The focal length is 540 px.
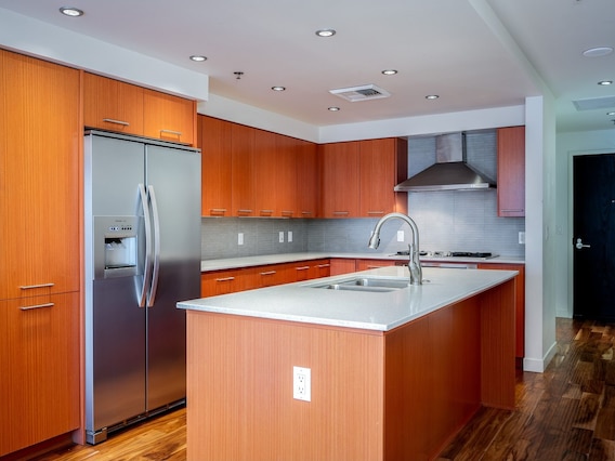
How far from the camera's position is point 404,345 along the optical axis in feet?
7.70

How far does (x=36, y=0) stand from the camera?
2567 millimetres

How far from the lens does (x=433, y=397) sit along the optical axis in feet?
9.13

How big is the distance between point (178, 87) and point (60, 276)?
153 cm

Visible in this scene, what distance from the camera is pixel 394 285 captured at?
3214 millimetres

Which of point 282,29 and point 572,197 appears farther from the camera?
point 572,197

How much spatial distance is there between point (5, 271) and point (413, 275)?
6.94ft

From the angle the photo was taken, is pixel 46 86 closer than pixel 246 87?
Yes

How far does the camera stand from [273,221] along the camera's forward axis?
19.2 feet

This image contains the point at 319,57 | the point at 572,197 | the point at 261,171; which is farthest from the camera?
the point at 572,197

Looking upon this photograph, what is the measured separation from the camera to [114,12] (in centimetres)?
274

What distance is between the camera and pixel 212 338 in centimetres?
230

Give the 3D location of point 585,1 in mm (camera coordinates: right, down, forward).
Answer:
(1460, -1205, 2895)

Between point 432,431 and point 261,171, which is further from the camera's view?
point 261,171

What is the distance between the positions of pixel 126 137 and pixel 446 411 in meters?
2.43

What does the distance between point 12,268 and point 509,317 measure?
118 inches

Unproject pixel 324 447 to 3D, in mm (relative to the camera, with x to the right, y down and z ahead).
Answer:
(63, 821, 2055)

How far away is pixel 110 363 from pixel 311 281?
1271 millimetres

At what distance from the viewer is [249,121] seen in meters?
4.97

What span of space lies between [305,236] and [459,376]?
11.4 ft

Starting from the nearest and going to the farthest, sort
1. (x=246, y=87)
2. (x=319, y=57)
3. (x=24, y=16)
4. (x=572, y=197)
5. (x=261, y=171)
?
(x=24, y=16) → (x=319, y=57) → (x=246, y=87) → (x=261, y=171) → (x=572, y=197)

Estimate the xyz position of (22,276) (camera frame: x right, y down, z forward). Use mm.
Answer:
(-1469, 237, 2756)

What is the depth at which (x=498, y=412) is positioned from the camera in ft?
11.8
